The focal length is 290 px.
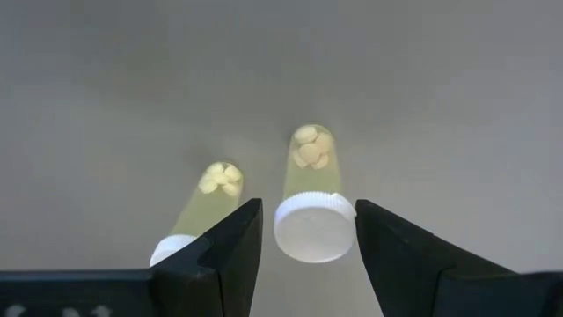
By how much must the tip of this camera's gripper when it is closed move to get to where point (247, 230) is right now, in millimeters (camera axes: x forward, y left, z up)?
(-30, 20, 0)

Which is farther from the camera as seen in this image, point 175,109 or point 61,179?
point 61,179

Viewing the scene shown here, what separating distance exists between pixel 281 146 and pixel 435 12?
85 mm

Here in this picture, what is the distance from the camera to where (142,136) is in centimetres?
14.8

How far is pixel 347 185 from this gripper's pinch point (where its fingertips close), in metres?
0.052

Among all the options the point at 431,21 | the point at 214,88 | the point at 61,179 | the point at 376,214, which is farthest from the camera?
the point at 61,179

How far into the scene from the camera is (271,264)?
0.645ft

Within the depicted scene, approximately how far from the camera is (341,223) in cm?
9.4

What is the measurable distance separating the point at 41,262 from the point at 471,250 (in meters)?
0.305

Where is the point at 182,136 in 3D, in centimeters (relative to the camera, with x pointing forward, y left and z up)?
(14.6, 5.2, 1.2)

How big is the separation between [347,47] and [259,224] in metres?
0.080

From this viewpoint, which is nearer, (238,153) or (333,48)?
(333,48)

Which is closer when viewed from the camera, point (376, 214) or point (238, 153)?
point (376, 214)

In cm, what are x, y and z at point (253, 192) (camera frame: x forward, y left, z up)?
(16.3, 1.7, -1.8)

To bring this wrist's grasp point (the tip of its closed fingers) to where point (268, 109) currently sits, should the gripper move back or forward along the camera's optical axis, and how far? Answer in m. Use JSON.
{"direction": "forward", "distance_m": 0.025}

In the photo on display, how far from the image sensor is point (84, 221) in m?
0.187

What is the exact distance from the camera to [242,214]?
0.089 m

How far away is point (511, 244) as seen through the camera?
0.555 feet

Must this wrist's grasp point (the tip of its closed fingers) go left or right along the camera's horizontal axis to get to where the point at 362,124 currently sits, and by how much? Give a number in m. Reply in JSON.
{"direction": "right", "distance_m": 0.027}

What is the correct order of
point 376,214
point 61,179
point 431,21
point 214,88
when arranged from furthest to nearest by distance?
1. point 61,179
2. point 214,88
3. point 431,21
4. point 376,214

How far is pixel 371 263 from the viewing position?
0.296 feet

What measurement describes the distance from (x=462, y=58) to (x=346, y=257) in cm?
13.1

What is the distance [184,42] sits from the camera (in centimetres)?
12.1

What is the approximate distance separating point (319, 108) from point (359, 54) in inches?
1.14

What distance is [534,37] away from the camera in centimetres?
11.0

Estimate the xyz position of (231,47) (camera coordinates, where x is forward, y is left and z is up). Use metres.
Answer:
(0.121, 0.022, 0.048)

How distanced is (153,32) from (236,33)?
1.40 inches
